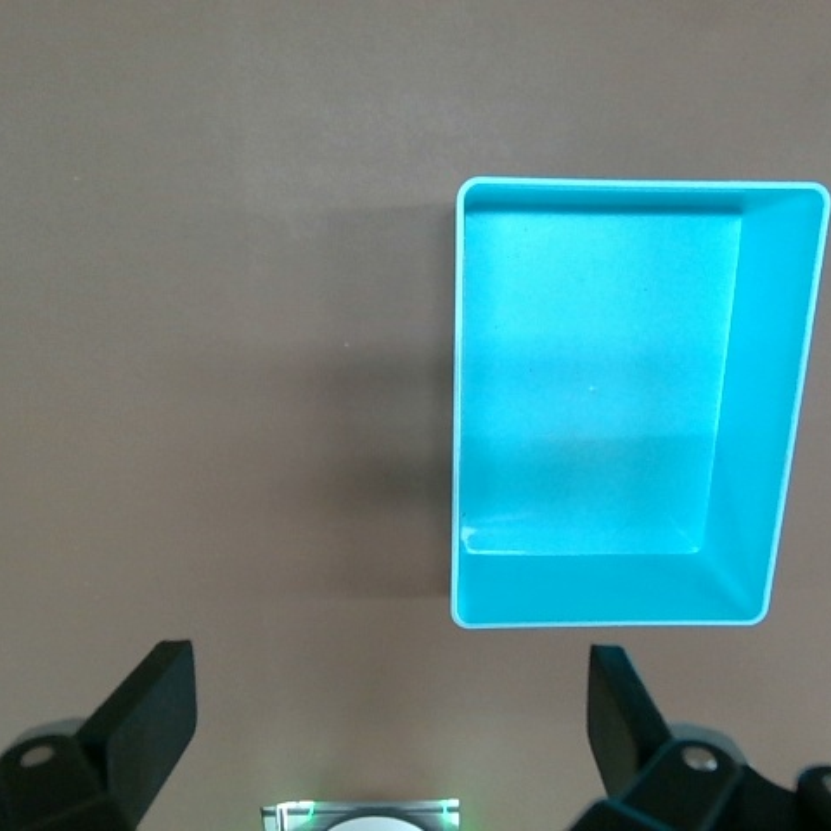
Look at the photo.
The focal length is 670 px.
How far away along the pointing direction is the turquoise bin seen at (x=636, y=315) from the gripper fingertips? ~0.392m
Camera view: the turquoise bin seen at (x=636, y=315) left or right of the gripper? right
